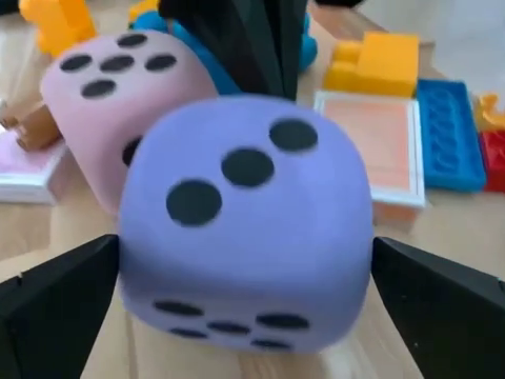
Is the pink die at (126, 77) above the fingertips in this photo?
Yes.

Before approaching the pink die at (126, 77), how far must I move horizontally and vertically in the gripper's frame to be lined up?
The in-plane displacement from the gripper axis to the pink die at (126, 77) amounts to 5.3 cm to the left and 4.9 cm up.

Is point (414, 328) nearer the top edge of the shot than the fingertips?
No.

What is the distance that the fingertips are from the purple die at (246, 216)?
The fingertips are 1.6 cm from the purple die at (246, 216).

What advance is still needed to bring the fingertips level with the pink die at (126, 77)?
Roughly 7.6 cm.

